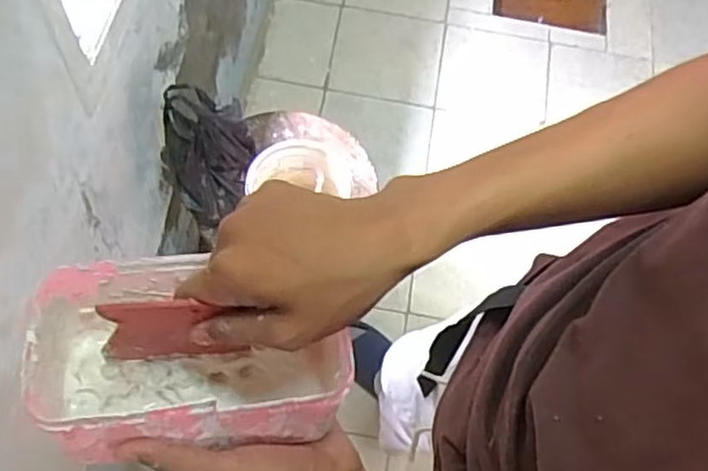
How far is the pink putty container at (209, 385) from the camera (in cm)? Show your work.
Opposite edges: (20, 373), (351, 340)
Real span: about 21.0 cm
Span in the image = sqrt((351 - 20)^2 + (373 - 340)^2) = 333 px
Focal length: about 680 px
Depth = focal length * real span / span in the image = 680 * 21.0 / 333 = 42.9 cm
